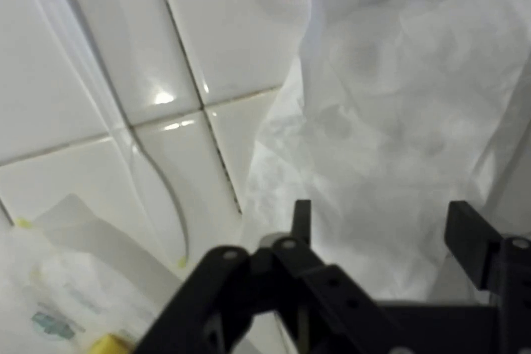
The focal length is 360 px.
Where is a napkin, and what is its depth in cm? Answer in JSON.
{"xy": [387, 130], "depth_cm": 17.1}
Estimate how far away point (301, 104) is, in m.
0.162
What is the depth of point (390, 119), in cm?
17.0
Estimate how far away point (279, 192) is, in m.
0.181
